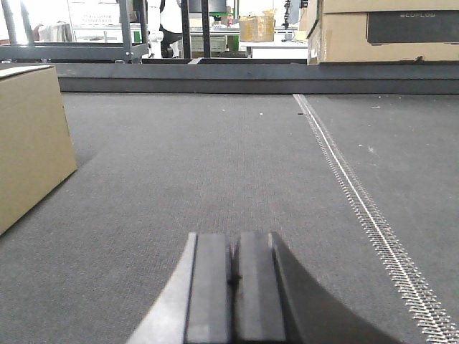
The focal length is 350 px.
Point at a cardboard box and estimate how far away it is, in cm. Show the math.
Location: (37, 157)
Opposite edges: (38, 66), (38, 201)
Size in the image = 201 - 66 = 135 px
Real size ≈ 16.9 cm
Distance from the camera = focal length × real size / size in the image = 350 × 16.9 / 135 = 43.8 cm
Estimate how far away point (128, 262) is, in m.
0.33
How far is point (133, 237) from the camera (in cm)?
37.1
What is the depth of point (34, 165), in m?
0.43
